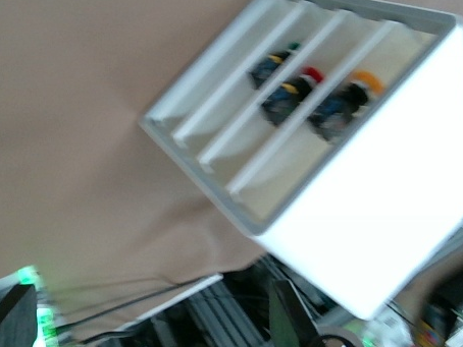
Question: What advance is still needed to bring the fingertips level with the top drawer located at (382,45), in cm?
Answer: 26.9 centimetres

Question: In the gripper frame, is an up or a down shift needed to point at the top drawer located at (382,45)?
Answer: up

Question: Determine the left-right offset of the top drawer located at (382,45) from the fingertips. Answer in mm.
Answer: right by 226 millimetres

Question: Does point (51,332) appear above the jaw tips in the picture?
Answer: no

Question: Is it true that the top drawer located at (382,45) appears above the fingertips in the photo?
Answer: yes

